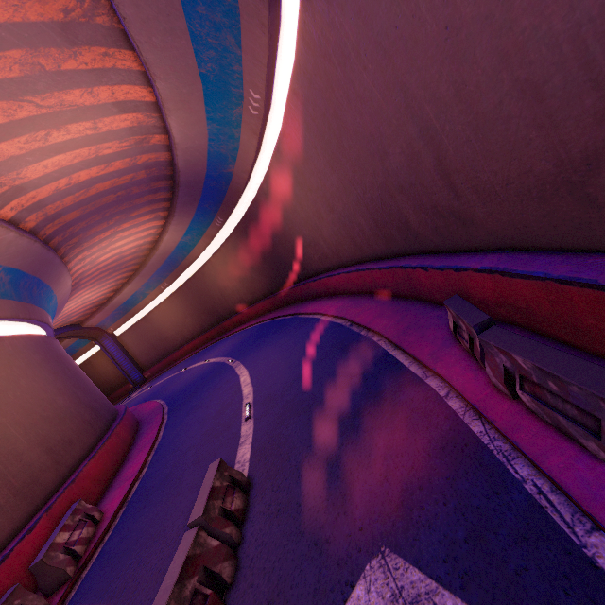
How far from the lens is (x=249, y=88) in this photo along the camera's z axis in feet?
35.0

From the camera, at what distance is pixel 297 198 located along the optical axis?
14875 millimetres

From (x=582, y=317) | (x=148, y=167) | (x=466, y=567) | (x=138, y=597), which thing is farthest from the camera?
(x=148, y=167)

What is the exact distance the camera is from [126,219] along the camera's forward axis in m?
21.6

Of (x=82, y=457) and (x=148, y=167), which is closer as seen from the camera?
(x=82, y=457)

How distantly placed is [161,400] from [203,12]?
74.5 ft

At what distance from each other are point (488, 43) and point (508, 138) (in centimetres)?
112

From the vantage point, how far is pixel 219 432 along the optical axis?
10234 mm

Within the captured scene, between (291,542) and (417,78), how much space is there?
7545 mm

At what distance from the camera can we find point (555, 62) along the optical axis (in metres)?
2.95

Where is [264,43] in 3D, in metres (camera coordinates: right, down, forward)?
(-1.05, -7.09, 8.27)

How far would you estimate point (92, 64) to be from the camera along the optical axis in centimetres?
955

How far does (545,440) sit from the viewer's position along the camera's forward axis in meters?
3.54

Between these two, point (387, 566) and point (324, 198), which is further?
point (324, 198)

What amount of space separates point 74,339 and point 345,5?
164 feet

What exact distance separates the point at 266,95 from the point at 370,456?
37.6ft

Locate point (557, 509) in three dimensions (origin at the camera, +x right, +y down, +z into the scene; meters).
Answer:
(2.56, 2.08, 3.04)

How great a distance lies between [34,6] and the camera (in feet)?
24.2

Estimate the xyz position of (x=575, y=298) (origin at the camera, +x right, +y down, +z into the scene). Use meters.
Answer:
(3.41, -0.05, 3.78)

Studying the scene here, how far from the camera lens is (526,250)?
198 inches

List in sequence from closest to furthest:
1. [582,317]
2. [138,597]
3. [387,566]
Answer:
[387,566], [582,317], [138,597]

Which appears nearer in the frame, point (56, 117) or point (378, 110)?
point (378, 110)

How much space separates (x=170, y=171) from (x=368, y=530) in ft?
65.7
